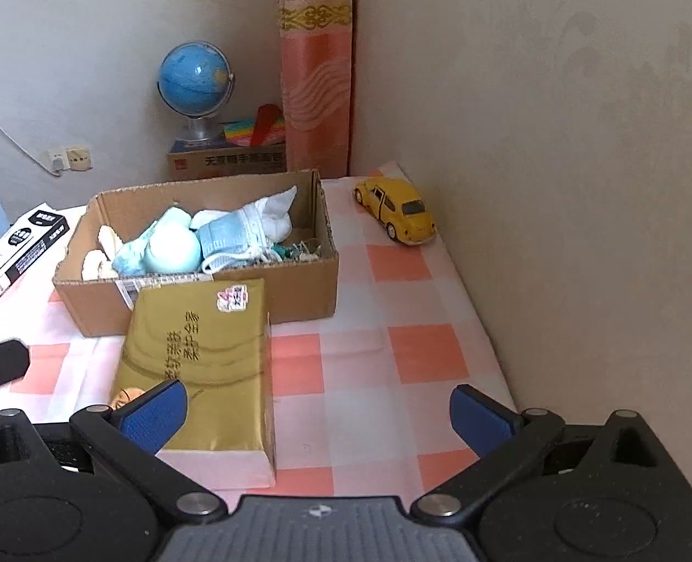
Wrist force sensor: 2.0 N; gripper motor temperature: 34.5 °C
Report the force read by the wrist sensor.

The wrist force sensor reads 2.0 N.

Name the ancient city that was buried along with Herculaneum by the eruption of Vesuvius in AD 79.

Pompeii

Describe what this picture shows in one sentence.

A robot gripper faces a table with a pink and white checked cover, holding an open cardboard box of soft items, a gold package and a yellow toy car, with a globe in the background.

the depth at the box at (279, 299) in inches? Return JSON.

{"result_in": 12.2}

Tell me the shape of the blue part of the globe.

Round, like a ball

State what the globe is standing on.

The globe is standing on a brown cardboard box.

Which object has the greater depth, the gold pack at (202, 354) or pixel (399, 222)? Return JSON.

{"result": "pixel (399, 222)"}

